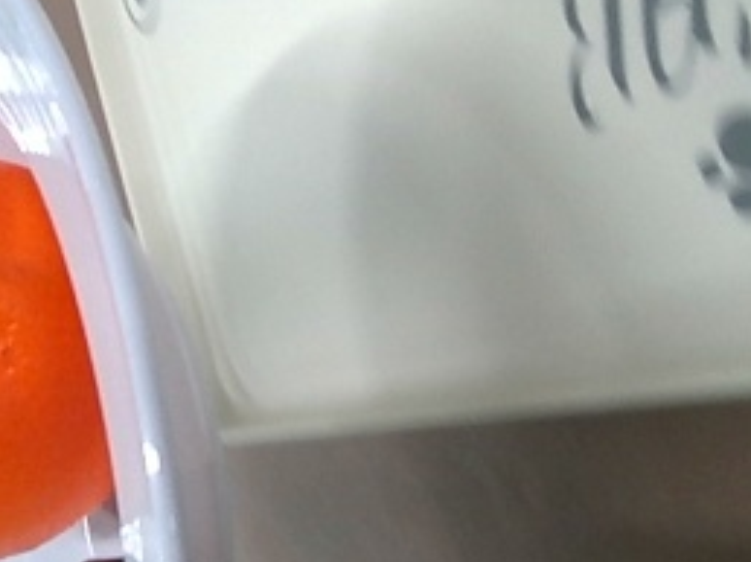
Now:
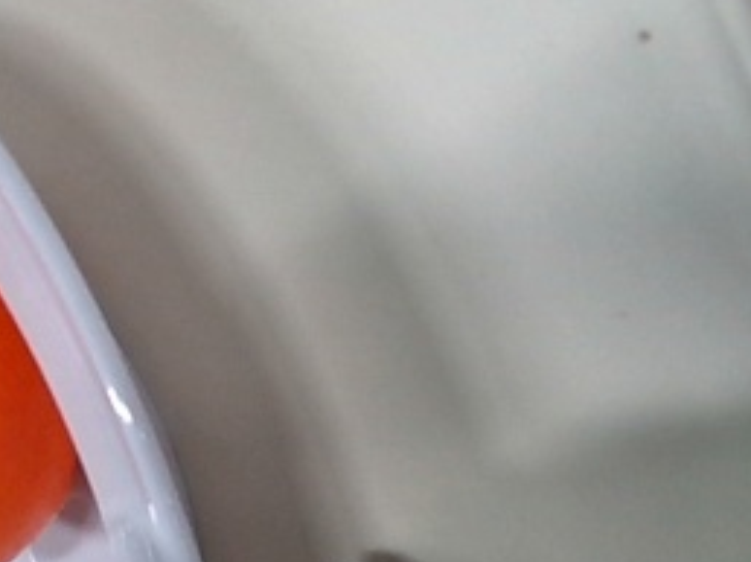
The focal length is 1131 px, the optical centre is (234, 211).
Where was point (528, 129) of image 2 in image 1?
out of view
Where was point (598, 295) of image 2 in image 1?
out of view
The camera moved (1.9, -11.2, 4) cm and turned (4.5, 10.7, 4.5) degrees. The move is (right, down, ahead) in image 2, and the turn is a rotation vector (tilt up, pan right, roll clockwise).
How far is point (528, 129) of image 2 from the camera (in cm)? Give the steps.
Match in image 1: out of view, so can't triangulate
Depth by eye ≈ 12.6 cm
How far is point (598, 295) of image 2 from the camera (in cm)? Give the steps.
Match in image 1: out of view, so can't triangulate
Depth by eye ≈ 12.3 cm
